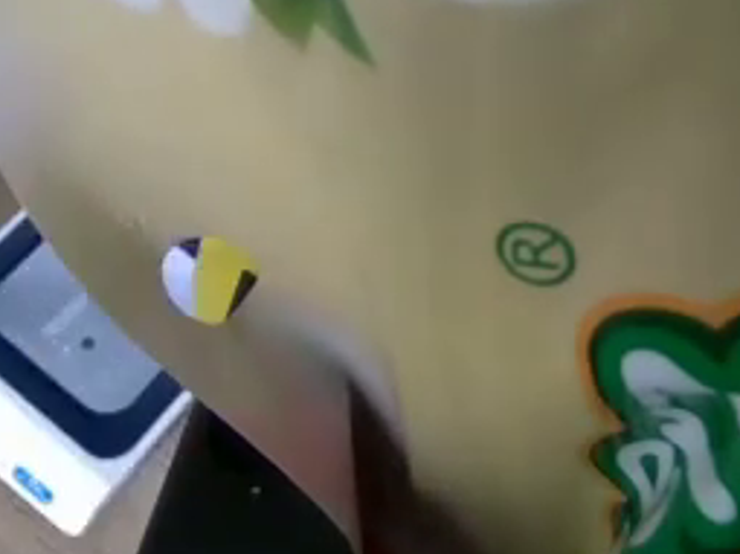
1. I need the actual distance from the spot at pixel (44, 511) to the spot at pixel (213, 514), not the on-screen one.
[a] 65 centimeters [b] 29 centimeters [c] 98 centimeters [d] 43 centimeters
[b]
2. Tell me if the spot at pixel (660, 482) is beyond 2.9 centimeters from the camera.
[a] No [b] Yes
[b]
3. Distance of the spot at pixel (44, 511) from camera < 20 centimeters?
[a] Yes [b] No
[b]
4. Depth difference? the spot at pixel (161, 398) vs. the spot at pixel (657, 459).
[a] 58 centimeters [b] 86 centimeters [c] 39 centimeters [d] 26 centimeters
[d]
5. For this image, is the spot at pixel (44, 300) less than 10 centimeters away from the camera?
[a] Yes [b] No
[b]
